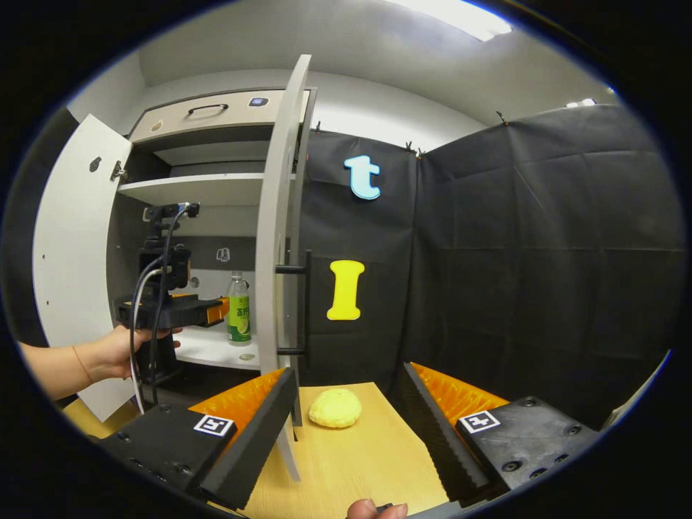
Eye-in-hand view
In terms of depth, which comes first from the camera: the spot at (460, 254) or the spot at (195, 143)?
Looks like the spot at (195, 143).
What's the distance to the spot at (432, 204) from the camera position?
Roughly 1104 mm.
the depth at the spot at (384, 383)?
Looks like 1154 mm.
